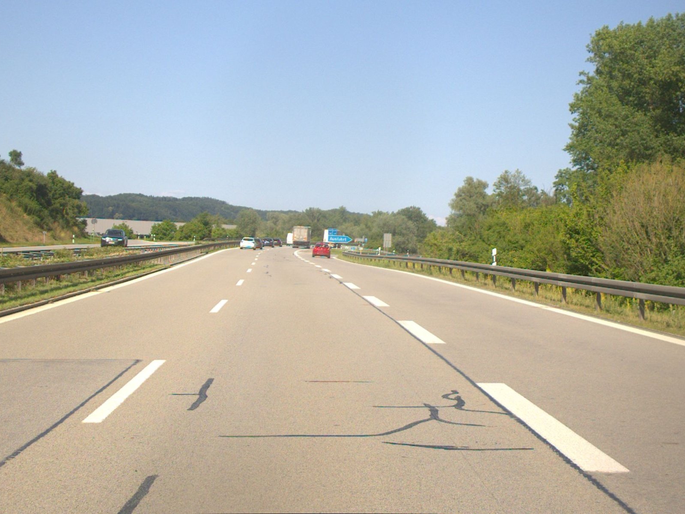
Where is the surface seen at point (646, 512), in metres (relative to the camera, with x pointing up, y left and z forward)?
(-1.43, -1.71, 8.28)

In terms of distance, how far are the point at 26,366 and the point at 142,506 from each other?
9.01 m

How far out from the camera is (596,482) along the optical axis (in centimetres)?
931

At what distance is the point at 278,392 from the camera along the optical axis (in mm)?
14535

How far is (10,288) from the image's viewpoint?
32.2 metres

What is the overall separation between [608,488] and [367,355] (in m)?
10.1

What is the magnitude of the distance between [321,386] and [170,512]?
6998mm

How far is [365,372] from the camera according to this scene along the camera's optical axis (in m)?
16.7

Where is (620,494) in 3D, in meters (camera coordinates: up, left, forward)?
(-1.43, -1.68, 8.91)

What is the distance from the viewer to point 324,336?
22453 mm

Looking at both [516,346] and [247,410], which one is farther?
[516,346]

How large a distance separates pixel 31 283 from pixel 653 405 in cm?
2285

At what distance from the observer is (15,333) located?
22.7 meters

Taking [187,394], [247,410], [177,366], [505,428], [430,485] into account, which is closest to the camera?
[430,485]

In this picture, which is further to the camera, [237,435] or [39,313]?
[39,313]

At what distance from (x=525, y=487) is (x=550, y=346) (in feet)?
39.4

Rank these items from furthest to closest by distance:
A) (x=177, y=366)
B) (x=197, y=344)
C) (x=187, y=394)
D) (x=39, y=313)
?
(x=39, y=313) > (x=197, y=344) > (x=177, y=366) > (x=187, y=394)

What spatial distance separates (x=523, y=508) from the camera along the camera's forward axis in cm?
849

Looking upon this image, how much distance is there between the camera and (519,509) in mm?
8407

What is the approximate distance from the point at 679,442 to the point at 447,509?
354cm

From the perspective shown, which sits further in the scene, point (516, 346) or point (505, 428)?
point (516, 346)

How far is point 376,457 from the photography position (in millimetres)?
10246

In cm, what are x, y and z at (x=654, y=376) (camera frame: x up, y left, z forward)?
(-135, -354, 1671)
